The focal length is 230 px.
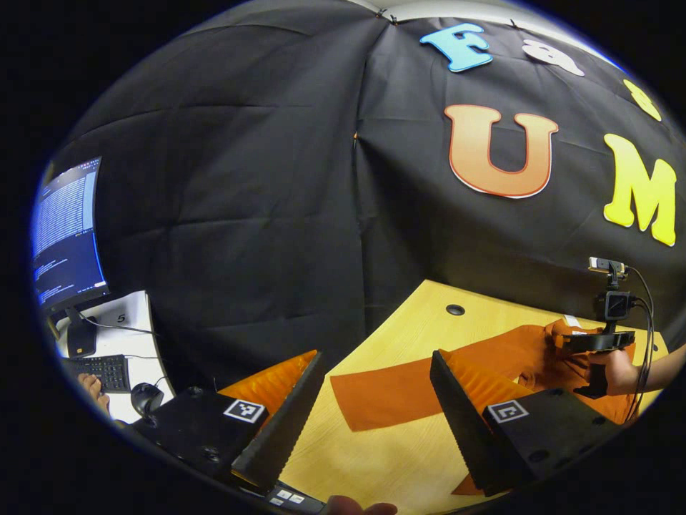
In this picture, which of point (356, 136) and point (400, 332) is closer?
point (400, 332)

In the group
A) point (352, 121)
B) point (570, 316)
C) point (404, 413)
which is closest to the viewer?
point (404, 413)

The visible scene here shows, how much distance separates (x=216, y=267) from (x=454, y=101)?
85.1 cm

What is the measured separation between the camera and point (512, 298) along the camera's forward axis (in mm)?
515

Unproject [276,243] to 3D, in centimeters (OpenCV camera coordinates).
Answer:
(-18.7, -4.4, 61.7)

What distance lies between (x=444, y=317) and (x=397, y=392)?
27.7 centimetres

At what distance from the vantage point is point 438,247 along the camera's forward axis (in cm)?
61.5

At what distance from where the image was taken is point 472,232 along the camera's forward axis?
20.76 inches

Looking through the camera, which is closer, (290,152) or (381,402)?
(381,402)

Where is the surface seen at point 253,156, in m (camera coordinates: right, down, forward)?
(-0.258, -0.311, 0.540)

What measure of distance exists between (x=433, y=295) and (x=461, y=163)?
42.5 cm

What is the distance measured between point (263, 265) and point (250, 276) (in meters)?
0.053

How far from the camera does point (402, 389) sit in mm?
296

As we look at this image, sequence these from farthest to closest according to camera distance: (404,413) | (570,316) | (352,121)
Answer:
(352,121) → (570,316) → (404,413)

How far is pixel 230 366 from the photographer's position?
642mm

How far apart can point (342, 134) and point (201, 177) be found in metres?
0.442

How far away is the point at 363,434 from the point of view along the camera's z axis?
218mm

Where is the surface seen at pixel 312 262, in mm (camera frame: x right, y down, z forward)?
(-90, 17, 665)

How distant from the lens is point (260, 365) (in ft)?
2.194

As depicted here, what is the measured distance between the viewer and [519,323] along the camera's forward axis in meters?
0.431

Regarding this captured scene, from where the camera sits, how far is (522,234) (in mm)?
448

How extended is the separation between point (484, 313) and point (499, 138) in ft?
1.776

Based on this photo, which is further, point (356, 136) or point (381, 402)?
point (356, 136)
